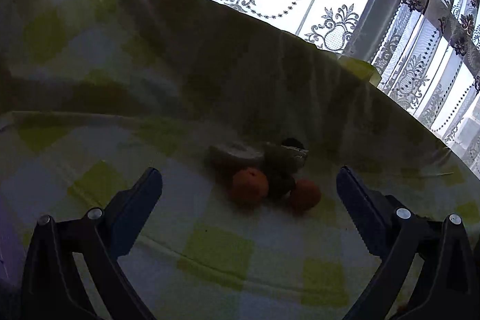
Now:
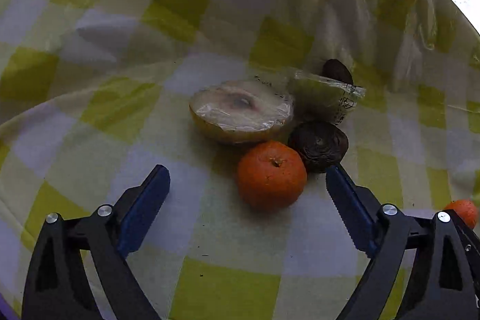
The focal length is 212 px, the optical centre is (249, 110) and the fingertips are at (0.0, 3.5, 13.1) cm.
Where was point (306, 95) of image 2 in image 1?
[271, 155]
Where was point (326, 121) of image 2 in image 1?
[283, 170]
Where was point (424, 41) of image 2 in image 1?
[363, 127]
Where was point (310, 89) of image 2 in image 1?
[275, 148]
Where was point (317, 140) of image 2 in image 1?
[278, 176]
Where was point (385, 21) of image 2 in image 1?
[332, 114]
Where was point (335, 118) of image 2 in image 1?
[290, 170]
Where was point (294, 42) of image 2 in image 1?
[268, 125]
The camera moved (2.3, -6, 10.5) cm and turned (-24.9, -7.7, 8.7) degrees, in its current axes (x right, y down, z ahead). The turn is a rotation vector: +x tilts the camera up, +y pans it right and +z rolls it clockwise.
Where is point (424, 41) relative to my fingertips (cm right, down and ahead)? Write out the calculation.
Same point in image 1: (363, 127)
Lens distortion: too large to triangulate
Depth by eye ≈ 19.1 cm
Right of the camera ≈ 22.4 cm
Down from the camera ≈ -8.9 cm
From the fingertips = (right, down, depth) - fingertips = (22.4, -8.9, 19.1) - (0.0, 3.5, 13.1) = (22.4, -12.4, 6.0) cm
Between the fingers? no
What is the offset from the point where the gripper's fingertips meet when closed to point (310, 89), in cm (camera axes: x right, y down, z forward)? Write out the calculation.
Same point in image 1: (275, 148)
Lens distortion: small
Without the rotation = (275, 148) rotated by (24.9, 7.7, -8.7) degrees = (304, 47)
Disparity in y = 47 - 89 = -42 px
Pixels from centre = 47 - 110 = -63 px
Depth = (focal length · move down - pixels from centre · move ahead) / disparity = (212 · (-6) - (-63) · 10.5) / (-42) = (-1272 - (-661.5)) / (-42) = -610.5 / (-42) = 14.5 cm
Right of the camera = (x - centre x) · depth / focal length = (310 - 249) · 14.5 / 212 = 4.2 cm
Down from the camera = (y - centre y) · depth / focal length = (89 - 110) · 14.5 / 212 = -1.4 cm
From the fingertips = (right, down, depth) - fingertips = (4.2, -1.4, 14.5) - (0.0, 3.5, 13.1) = (4.2, -4.9, 1.4) cm
Between the fingers? no
